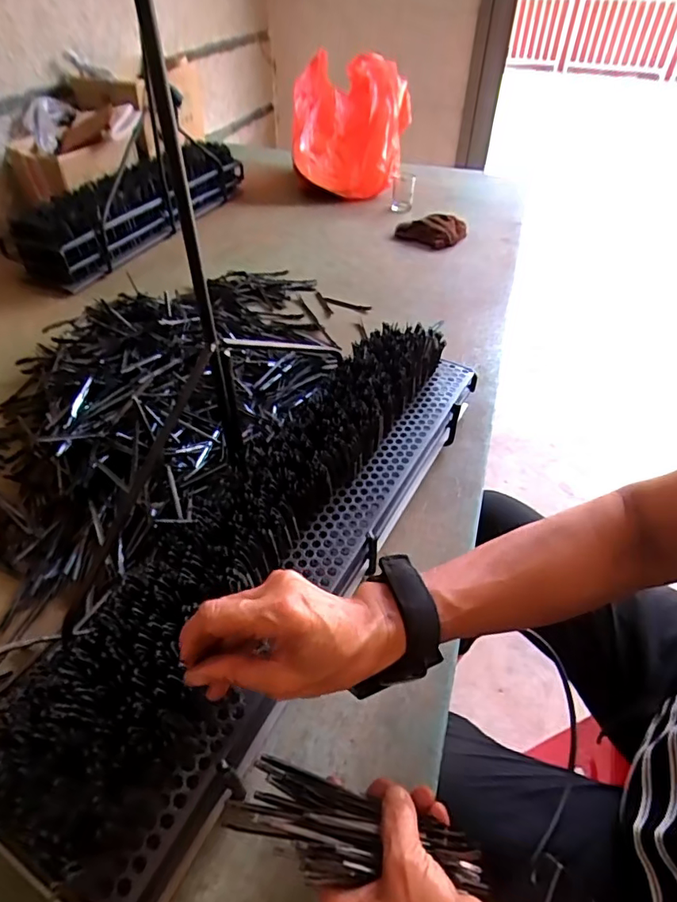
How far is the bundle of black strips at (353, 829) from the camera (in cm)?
30.4
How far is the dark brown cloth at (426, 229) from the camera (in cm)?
108.7
